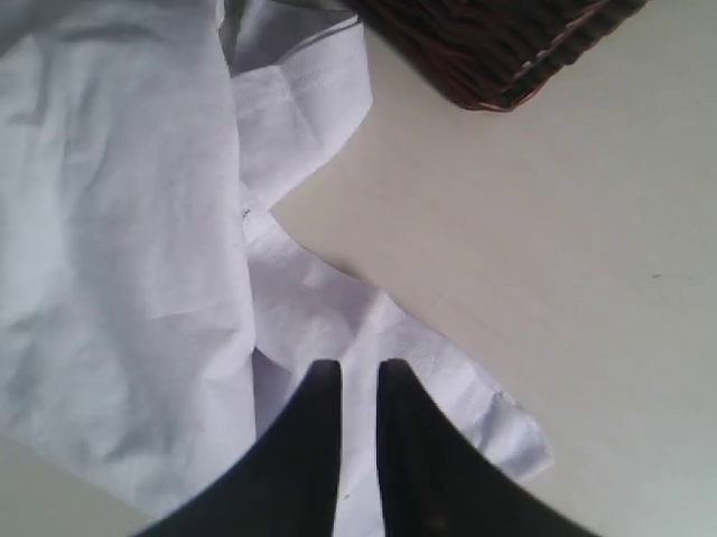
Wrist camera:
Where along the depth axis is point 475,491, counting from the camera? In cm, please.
Estimated at 7.1 centimeters.

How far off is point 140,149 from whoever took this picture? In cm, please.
Looks like 22.6 centimeters.

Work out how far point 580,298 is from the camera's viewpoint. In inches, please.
About 12.2 inches from the camera.

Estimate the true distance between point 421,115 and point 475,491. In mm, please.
Roughly 262 millimeters in a straight line.

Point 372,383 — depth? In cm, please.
The camera is 29.2 centimeters from point 372,383.

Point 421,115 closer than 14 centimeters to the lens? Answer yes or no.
No.

